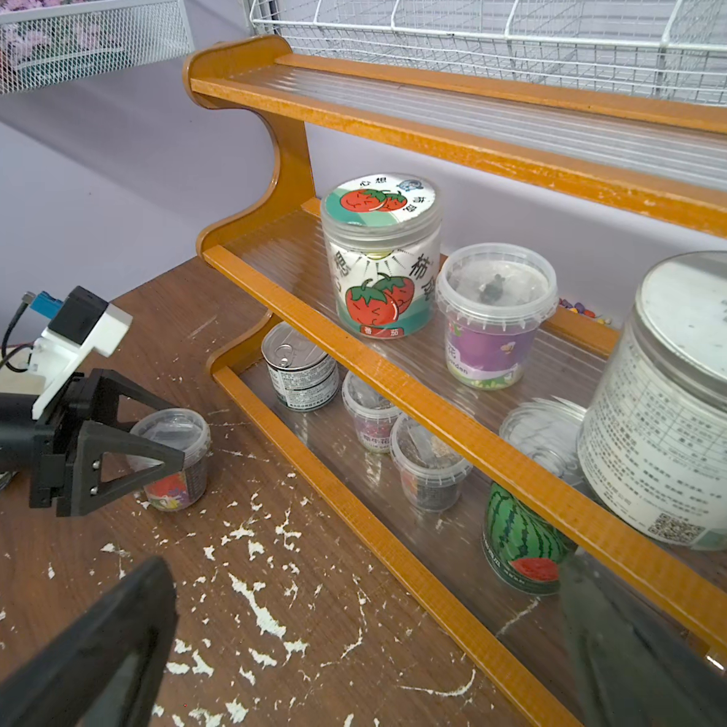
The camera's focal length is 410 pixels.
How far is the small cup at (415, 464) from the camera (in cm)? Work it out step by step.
Actual size ~ 7.0 cm
Edge pixels: (391, 445), (458, 497)
Size in the image = sqrt((458 - 391)**2 + (497 - 445)**2) = 85 px
Depth = focal length * actual size / size in the image = 410 * 7.0 / 85 = 33.8 cm
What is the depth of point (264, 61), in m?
0.37
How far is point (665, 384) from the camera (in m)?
0.16
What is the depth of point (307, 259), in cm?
40.1
